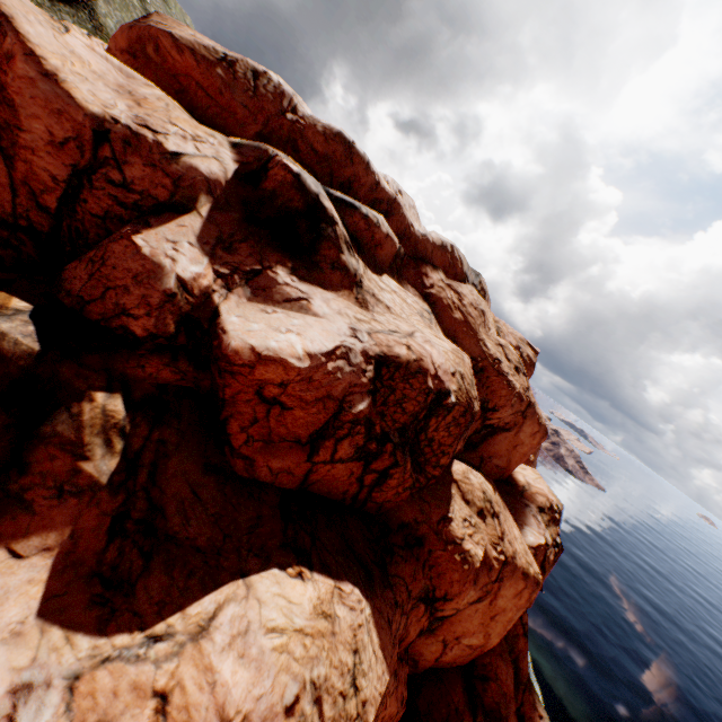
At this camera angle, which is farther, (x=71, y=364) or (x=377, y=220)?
(x=377, y=220)

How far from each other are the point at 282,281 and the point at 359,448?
917 cm

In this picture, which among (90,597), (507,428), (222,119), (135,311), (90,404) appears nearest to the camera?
(90,597)

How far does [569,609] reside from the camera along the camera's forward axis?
53938mm

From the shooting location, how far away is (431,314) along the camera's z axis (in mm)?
28828

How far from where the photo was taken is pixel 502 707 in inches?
1057

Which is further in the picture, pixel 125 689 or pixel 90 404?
pixel 90 404

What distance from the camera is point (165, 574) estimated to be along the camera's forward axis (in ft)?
37.2

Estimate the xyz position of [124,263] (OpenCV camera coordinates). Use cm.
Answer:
(-931, -385, 1423)

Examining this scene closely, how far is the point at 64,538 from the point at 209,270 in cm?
1107

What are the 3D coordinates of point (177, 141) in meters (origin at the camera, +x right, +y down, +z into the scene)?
(-8.87, -10.62, 17.47)

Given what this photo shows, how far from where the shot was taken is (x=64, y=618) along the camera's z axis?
9641 mm

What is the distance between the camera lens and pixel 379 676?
44.0ft

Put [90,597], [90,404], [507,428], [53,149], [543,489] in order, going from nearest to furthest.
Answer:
[90,597], [90,404], [53,149], [507,428], [543,489]

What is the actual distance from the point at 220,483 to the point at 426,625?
1586cm

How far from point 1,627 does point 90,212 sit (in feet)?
49.8

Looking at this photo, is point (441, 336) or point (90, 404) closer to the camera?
point (90, 404)

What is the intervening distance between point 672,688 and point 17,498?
81.0 metres

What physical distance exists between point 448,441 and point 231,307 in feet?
44.5

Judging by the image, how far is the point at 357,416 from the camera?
16281mm

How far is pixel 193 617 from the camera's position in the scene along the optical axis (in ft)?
34.7

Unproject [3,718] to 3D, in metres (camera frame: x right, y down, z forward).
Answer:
(-7.86, 7.86, 7.95)

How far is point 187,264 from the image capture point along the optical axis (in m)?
15.2
